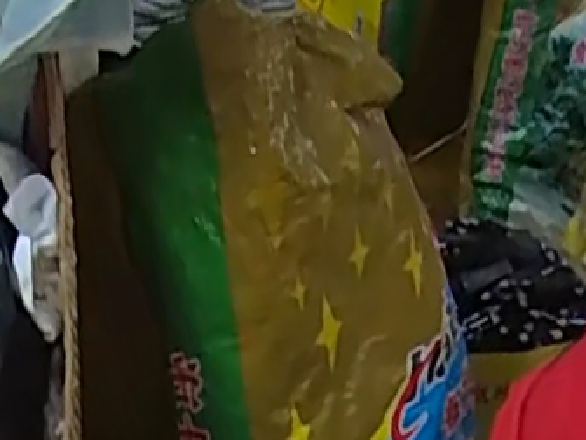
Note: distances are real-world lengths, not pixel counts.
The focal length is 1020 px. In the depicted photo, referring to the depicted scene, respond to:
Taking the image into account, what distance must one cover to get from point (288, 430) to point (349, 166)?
0.168 m

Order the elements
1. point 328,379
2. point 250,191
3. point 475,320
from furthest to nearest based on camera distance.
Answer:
point 475,320, point 328,379, point 250,191

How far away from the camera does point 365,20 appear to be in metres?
2.057

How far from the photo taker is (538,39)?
181.4cm

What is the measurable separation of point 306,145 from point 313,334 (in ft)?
0.384

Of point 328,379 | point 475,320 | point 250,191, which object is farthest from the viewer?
point 475,320

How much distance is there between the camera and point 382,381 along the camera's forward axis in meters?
0.700

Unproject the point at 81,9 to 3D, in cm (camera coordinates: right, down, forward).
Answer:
(-9.2, -9.1, 43.7)

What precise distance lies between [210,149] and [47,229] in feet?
0.406

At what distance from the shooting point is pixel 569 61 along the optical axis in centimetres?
181.0

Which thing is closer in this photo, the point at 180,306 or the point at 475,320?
the point at 180,306

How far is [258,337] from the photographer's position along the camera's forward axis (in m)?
0.612

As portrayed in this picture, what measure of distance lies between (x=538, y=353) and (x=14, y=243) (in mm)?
763

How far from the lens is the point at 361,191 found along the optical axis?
0.625 m

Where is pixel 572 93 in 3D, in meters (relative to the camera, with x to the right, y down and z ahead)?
(0.487, -0.221, 1.816)

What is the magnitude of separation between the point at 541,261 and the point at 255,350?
2.253ft

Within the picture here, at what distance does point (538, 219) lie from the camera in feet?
6.041

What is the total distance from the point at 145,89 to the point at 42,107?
0.084m

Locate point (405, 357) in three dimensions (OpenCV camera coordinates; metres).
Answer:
(0.077, 0.094, 0.712)

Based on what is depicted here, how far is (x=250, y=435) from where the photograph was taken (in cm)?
62.8

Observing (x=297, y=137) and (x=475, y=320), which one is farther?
(x=475, y=320)

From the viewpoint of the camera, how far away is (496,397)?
3.728 ft
